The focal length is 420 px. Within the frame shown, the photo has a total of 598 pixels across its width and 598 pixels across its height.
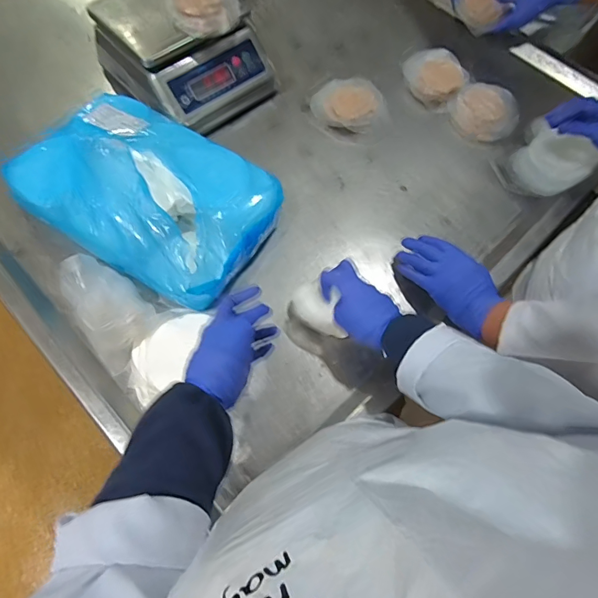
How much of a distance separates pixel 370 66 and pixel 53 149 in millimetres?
628

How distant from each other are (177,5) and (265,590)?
32.46 inches

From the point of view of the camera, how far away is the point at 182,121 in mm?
738

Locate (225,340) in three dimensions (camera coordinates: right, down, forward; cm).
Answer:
(-7.4, 4.2, 42.3)

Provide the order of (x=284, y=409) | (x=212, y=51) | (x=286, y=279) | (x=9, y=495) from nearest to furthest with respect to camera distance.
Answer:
(x=284, y=409) < (x=286, y=279) < (x=212, y=51) < (x=9, y=495)

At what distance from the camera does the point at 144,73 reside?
2.346ft

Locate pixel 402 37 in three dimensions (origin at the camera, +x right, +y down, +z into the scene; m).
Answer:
(0.225, -0.565, 0.905)

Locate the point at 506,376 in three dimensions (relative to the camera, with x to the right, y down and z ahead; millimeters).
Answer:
(188, 71, 381)

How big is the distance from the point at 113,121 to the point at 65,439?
1048mm

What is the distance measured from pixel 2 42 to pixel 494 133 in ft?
3.303

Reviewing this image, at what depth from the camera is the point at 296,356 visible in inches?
24.40

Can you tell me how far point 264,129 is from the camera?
786mm

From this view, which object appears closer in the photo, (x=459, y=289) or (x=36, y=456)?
(x=459, y=289)

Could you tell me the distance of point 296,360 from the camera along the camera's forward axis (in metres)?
0.618

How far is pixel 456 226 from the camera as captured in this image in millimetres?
730

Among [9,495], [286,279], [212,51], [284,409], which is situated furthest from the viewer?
[9,495]

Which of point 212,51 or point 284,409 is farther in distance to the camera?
point 212,51

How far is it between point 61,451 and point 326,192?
115.5 centimetres

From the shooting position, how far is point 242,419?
580 mm

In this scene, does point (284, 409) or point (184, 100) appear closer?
point (284, 409)

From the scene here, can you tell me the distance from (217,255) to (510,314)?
401 mm

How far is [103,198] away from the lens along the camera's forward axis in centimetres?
60.0

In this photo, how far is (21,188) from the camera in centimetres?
64.0
